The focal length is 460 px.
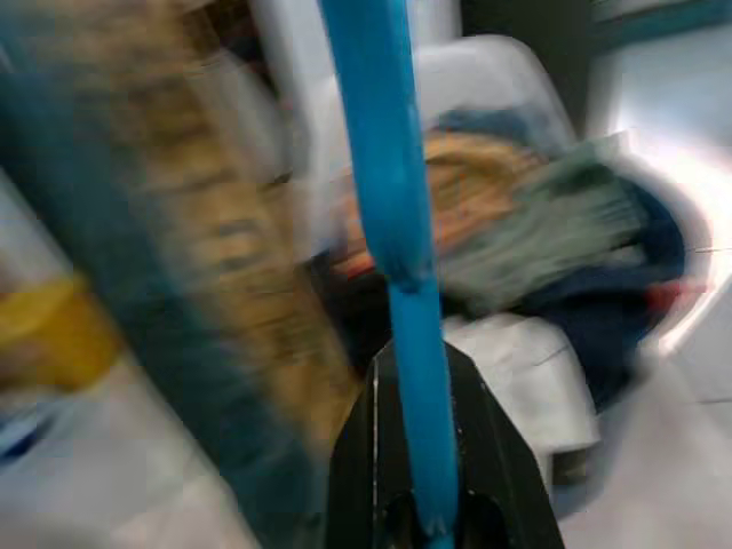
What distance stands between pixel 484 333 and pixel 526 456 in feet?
0.963

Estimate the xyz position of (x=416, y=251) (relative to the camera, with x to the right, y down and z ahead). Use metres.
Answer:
(0.007, -0.002, 0.062)

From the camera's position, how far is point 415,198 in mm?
61

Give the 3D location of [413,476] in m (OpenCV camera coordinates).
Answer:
(0.006, 0.030, 0.066)

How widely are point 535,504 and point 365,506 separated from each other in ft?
0.083

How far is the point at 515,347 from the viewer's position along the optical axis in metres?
0.342

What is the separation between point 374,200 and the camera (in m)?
0.061

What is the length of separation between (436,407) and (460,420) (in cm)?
1.7

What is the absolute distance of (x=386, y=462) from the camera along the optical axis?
72mm

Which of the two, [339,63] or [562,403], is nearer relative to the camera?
[339,63]

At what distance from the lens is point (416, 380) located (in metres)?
0.062

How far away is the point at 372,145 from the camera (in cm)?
6.0

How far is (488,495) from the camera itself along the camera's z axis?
66mm

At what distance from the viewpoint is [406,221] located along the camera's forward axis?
0.061 m

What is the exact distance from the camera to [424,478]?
0.210 feet

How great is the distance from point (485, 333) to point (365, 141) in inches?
12.69

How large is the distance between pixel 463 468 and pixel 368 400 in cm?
2.0

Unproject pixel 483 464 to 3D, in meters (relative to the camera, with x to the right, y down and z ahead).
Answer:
(0.018, 0.031, 0.071)
